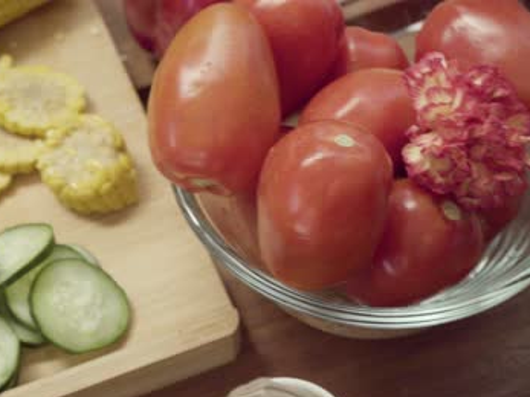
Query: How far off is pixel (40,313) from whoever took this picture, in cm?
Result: About 52.5 cm.
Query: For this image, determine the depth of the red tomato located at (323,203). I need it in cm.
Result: About 44.2 cm.
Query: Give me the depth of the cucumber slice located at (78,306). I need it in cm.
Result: About 52.9 cm.
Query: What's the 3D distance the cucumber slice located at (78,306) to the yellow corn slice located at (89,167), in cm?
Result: About 7.7 cm.
